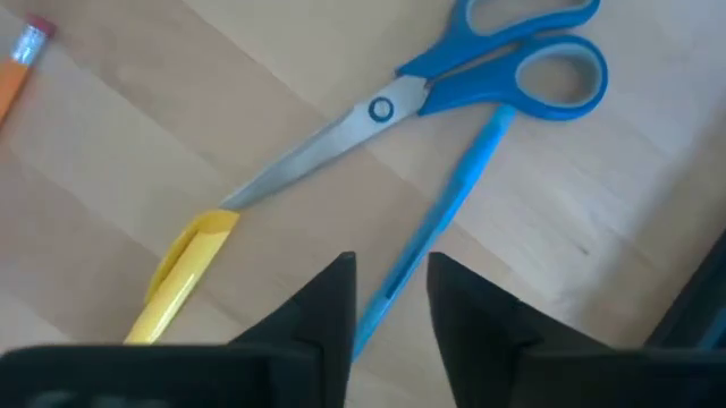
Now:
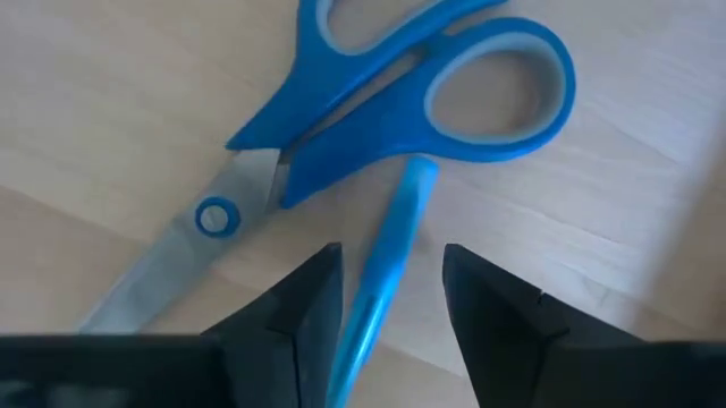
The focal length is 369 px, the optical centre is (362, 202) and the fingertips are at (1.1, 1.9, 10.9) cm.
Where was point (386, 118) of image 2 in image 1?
[490, 77]
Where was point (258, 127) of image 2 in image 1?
[416, 64]
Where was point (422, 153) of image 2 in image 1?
[507, 103]
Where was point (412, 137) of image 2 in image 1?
[503, 92]
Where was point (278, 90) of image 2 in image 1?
[431, 46]
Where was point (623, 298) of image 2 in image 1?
[616, 235]
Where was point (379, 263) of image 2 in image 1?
[469, 163]
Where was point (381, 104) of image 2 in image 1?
[488, 69]
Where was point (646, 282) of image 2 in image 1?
[633, 228]
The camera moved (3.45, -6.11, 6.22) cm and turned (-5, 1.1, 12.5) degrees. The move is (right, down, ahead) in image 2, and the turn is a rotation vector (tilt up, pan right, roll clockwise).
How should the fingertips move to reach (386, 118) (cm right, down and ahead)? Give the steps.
In image 1: (490, 77)
Lens distortion: small
Without the rotation = (490, 77) rotated by (5, -1.1, -12.5) degrees = (452, 16)
Parallax in y = 16 - 118 = -102 px
Pixels from centre = 16 - 202 = -186 px
Depth = (focal length * move down - pixels from centre * move ahead) / parallax = (369 * (-6.11) - (-186) * 6.22) / (-102) = (-2254.59 - (-1156.92)) / (-102) = -1097.67 / (-102) = 10.8 cm
Right of the camera = (x - centre x) * depth / focal length = (386 - 362) * 10.8 / 369 = 0.7 cm
Down from the camera = (y - centre y) * depth / focal length = (118 - 202) * 10.8 / 369 = -2.5 cm
Offset = (right, down, depth) - fingertips = (0.7, -2.5, 10.8) - (1.1, 1.9, 10.9) = (-0.4, -4.4, -0.1) cm
Is that point where the fingertips would close? no
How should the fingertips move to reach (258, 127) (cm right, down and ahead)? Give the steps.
In image 1: (416, 64)
Lens distortion: small
Without the rotation = (416, 64) rotated by (5, -1.1, -12.5) degrees = (375, 18)
Parallax in x = 375 - 258 = 117 px
Pixels from centre = 375 - 362 = 13 px
Depth = (focal length * move right - pixels from centre * move ahead) / parallax = (369 * 3.45 - 13 * 6.22) / 117 = (1273.05 - 80.86) / 117 = 1192.19 / 117 = 10.2 cm
Right of the camera = (x - centre x) * depth / focal length = (258 - 362) * 10.2 / 369 = -2.9 cm
Down from the camera = (y - centre y) * depth / focal length = (127 - 202) * 10.2 / 369 = -2.1 cm
Offset = (right, down, depth) - fingertips = (-2.9, -2.1, 10.2) - (1.1, 1.9, 10.9) = (-4.0, -4.0, -0.7) cm
Is that point where the fingertips would close? no
